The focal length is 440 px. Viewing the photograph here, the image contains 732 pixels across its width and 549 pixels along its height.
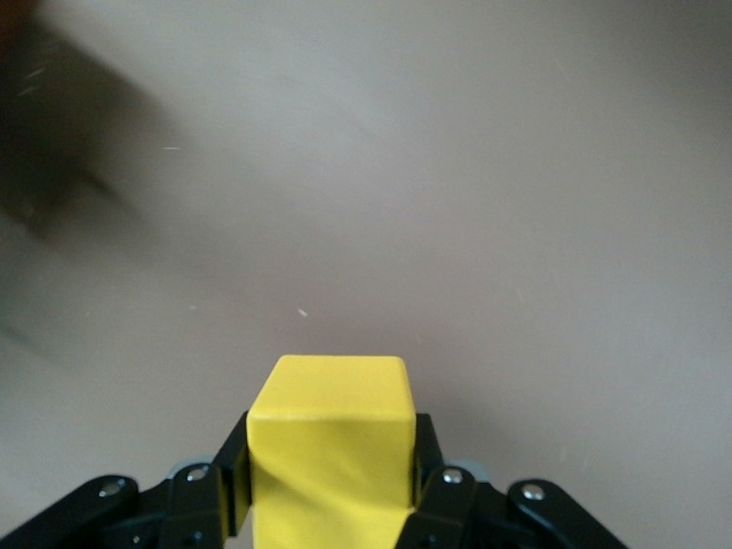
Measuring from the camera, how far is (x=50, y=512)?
0.100 m

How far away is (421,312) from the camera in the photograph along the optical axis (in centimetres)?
39.7

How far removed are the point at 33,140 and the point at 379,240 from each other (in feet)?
1.088

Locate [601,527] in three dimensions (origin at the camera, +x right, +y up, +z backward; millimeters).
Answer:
(50, -55, -95)

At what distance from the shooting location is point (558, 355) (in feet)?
1.289

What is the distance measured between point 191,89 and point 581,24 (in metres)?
0.339

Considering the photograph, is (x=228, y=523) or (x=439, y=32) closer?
(x=228, y=523)

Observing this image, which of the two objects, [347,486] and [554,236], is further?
[554,236]

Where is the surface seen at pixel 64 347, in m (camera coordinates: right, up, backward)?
(-0.293, -0.068, -0.422)

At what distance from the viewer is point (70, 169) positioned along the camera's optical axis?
0.404m

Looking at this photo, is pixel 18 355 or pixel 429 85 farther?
pixel 18 355

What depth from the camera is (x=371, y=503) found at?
13.4 cm

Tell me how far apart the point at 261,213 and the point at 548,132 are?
0.851ft

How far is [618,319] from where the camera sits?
0.387 m

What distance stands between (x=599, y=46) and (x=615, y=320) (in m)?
0.234

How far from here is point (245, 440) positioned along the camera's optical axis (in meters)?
0.139

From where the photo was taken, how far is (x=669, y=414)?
39.2 cm

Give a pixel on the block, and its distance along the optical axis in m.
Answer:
(333,445), 0.133 m
